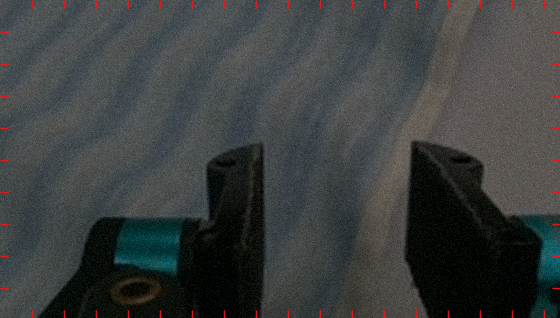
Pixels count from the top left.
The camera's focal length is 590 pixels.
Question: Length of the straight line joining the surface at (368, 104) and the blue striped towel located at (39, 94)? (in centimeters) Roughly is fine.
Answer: 10 cm.

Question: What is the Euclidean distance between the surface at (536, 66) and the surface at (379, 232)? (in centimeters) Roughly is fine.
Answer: 7 cm.

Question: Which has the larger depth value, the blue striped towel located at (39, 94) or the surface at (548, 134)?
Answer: The blue striped towel located at (39, 94).

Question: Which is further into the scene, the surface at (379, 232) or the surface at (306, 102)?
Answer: The surface at (306, 102).

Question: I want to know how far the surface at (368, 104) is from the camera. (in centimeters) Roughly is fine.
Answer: 16 cm.

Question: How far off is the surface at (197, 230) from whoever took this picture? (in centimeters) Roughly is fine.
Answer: 8 cm.

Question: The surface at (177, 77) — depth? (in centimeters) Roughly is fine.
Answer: 17 cm.

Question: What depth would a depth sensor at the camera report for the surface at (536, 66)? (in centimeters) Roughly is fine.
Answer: 16 cm.

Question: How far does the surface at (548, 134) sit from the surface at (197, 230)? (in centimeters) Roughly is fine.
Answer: 11 cm.

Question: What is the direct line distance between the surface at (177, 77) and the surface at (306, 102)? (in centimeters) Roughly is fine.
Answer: 4 cm.

